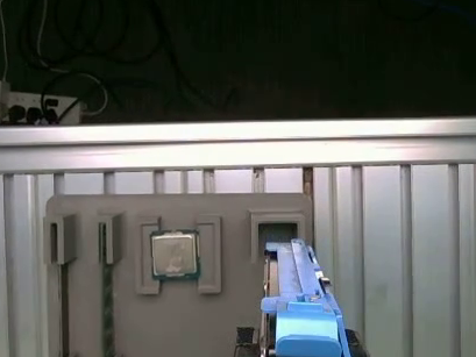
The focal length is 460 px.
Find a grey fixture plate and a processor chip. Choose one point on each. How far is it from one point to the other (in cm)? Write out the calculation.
Grey fixture plate: pixel (135, 351), depth ≈ 35.9 cm
Processor chip: pixel (175, 257), depth ≈ 34.8 cm
Gap in the image plane ≈ 8.3 cm
Depth gap = 35.9 - 34.8 = 1.1 cm
Total distance = sqrt(gap in the image plane^2 + depth gap^2) = sqrt(8.3^2 + 1.1^2) = 8.4 cm
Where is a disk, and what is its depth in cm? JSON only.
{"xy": [296, 286], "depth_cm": 16.9}
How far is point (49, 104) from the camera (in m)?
1.176
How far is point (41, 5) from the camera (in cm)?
118.6
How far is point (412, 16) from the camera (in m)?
1.198
